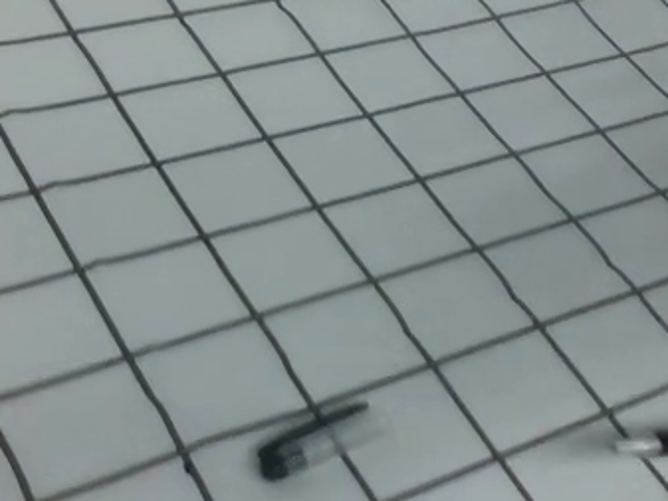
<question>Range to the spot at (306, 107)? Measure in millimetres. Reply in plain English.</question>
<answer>The spot at (306, 107) sits 533 mm from the camera.</answer>
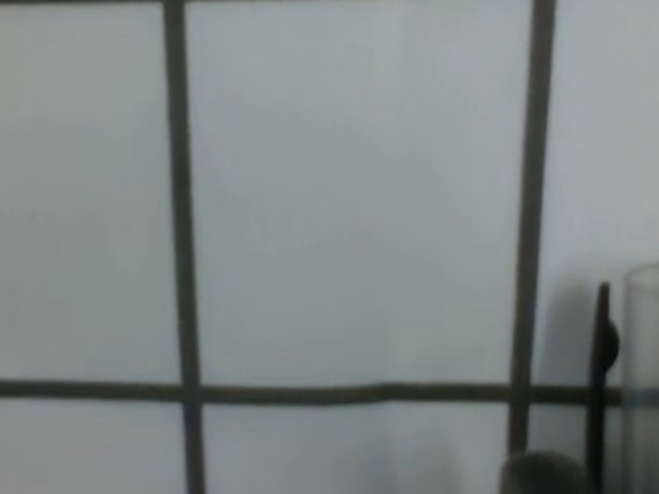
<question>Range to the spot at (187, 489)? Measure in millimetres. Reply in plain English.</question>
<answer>The spot at (187, 489) sits 181 mm from the camera.</answer>
